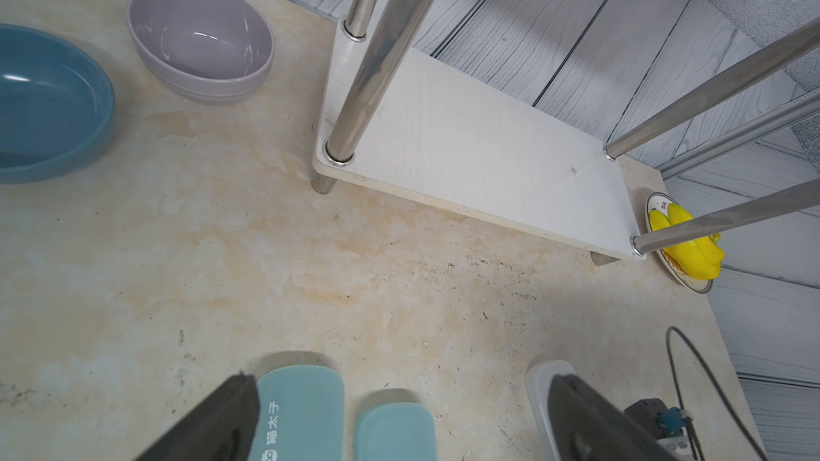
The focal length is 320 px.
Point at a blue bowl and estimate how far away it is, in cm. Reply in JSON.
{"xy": [23, 104], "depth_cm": 24.6}
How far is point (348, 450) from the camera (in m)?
0.27
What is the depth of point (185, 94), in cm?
27.3
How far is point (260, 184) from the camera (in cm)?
31.4
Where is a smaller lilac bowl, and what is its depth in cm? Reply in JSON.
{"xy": [202, 36], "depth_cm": 31.7}
